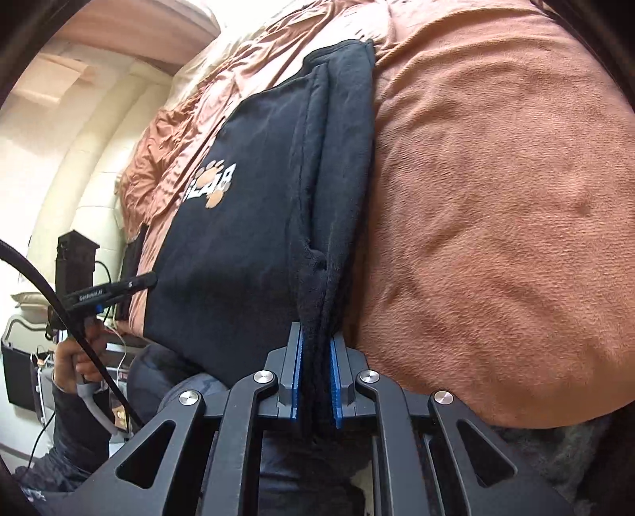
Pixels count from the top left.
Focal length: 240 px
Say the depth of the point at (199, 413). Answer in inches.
About 2.3 in

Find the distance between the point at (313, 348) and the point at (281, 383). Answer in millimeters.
About 37 mm

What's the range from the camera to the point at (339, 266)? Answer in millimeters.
About 118 mm

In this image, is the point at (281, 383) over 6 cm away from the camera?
Yep

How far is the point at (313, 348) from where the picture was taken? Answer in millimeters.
About 111 mm

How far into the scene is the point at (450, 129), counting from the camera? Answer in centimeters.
About 11.4 cm

